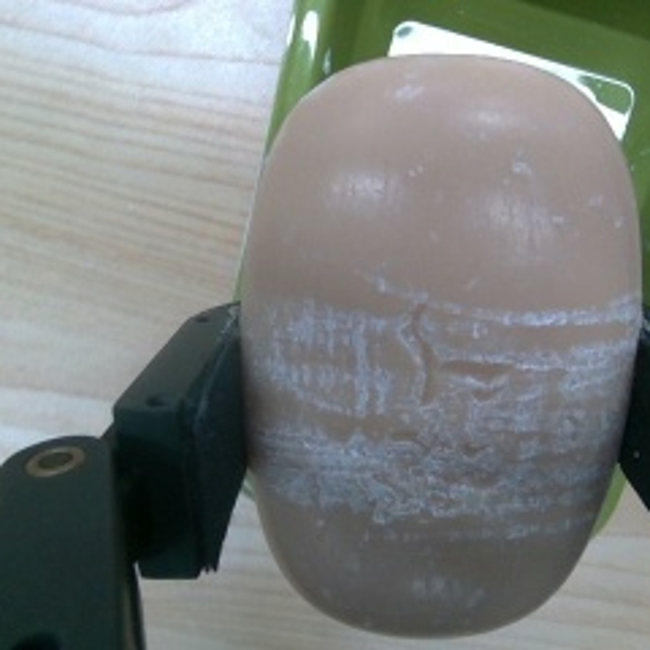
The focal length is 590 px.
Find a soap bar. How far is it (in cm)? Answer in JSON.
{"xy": [440, 318], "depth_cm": 7.0}
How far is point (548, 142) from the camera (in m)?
0.07
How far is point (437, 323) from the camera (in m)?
0.07
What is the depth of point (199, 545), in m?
0.07
